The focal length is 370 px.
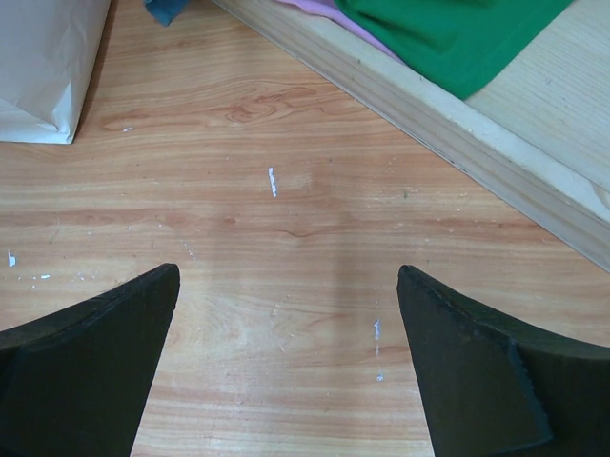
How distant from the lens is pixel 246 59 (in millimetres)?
344

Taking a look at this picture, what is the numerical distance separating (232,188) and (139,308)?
8.19 inches

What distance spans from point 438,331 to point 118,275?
28.4 cm

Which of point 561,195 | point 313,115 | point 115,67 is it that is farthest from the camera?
point 115,67

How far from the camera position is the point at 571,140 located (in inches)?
10.64

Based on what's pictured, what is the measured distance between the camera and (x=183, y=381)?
11.09 inches

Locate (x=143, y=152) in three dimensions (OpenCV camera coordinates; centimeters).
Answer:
(-14.6, -6.7, 33.9)

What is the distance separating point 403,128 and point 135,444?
12.56 inches

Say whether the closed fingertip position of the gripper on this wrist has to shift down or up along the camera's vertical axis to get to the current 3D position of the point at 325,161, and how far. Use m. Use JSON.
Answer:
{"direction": "up", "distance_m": 0.073}

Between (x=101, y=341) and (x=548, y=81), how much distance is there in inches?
13.32

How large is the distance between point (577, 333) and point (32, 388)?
0.295m

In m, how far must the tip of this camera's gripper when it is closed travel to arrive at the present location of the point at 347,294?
0.137

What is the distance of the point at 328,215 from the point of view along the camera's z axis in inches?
11.57

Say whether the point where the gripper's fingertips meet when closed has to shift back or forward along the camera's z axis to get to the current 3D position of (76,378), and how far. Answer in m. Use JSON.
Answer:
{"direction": "back", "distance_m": 0.066}

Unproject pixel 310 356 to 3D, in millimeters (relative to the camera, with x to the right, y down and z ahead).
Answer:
(6, 95, 270)

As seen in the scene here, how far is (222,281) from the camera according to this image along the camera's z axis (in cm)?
29.6

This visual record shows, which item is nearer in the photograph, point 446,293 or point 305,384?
point 446,293

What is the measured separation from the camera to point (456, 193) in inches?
11.03

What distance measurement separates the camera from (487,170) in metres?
0.256

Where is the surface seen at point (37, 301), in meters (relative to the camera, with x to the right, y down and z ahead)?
(-0.231, 0.066, 0.321)

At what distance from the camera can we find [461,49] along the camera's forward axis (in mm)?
281

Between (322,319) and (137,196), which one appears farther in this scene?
(137,196)

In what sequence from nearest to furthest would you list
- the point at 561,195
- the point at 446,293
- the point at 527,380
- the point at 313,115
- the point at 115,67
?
the point at 527,380, the point at 446,293, the point at 561,195, the point at 313,115, the point at 115,67

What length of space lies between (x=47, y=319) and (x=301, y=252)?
0.688ft

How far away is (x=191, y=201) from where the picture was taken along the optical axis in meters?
0.318

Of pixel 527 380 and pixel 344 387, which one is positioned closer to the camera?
pixel 527 380

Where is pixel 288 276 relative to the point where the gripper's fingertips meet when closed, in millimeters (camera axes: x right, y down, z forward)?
(-4, 20, 138)
